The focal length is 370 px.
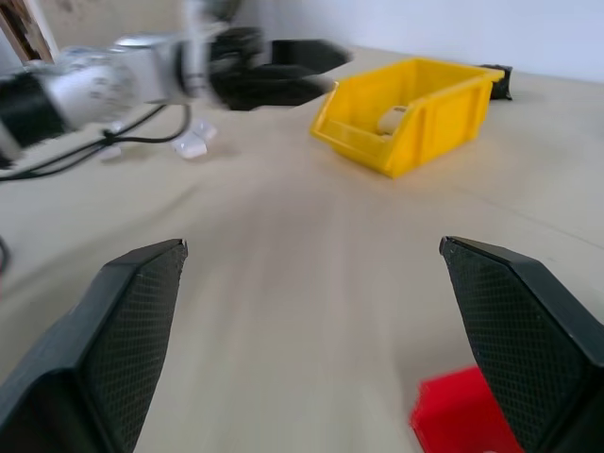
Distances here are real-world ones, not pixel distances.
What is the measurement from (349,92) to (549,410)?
389 mm

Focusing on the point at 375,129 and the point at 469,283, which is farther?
the point at 375,129

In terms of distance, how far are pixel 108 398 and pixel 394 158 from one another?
1.115ft

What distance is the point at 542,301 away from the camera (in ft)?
0.21

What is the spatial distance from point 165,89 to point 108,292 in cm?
28.7

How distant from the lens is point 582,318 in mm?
61

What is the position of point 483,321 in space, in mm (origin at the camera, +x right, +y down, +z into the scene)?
(41, 21, 81)

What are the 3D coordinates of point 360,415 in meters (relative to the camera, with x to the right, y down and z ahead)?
(0.034, 0.101, 0.198)

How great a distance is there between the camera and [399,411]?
197mm

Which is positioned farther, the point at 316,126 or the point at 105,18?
the point at 105,18

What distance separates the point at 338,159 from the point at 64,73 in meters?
0.30

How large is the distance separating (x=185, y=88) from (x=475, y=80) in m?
0.28

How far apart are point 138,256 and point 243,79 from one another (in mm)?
244

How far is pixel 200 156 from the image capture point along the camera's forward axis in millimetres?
484

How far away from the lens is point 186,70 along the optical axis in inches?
11.81

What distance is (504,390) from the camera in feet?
0.24

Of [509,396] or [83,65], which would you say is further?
[83,65]

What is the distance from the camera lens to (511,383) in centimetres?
7.2

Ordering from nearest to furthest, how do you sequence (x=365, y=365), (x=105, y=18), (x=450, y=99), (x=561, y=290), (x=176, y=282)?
(x=561, y=290) < (x=176, y=282) < (x=365, y=365) < (x=450, y=99) < (x=105, y=18)

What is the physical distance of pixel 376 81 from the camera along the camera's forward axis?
0.43m

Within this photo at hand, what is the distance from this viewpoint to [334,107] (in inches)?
15.85

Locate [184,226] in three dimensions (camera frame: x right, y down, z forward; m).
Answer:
(-0.109, 0.001, 0.365)

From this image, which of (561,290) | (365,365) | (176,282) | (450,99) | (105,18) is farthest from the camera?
(105,18)
